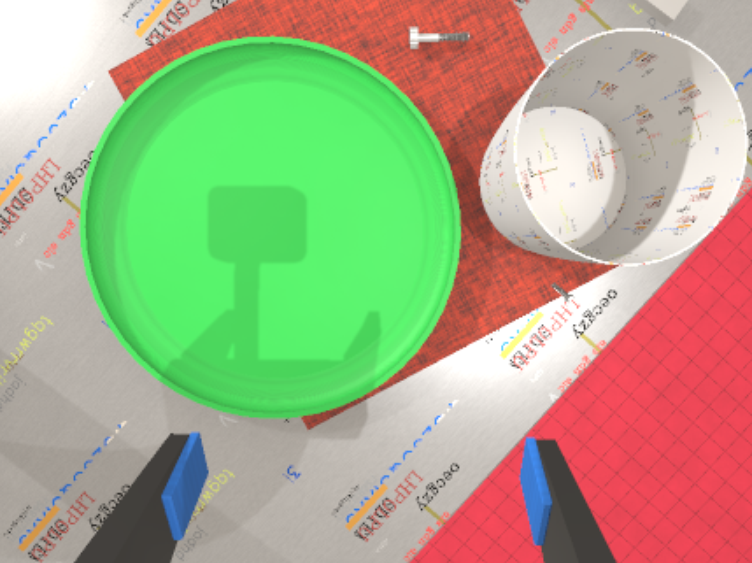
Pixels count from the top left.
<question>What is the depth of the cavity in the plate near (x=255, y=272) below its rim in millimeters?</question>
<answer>15</answer>
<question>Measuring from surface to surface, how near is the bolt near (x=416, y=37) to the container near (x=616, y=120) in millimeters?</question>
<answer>64</answer>
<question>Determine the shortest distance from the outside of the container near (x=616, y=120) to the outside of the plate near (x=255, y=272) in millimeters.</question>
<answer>19</answer>
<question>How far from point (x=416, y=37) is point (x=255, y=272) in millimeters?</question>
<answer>207</answer>
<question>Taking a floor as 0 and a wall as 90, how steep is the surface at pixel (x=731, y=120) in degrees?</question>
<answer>90</answer>
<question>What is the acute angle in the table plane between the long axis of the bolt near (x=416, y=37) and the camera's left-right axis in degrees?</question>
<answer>2</answer>
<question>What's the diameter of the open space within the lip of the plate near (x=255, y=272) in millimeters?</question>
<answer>266</answer>
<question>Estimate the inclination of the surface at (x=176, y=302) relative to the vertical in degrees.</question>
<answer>90</answer>
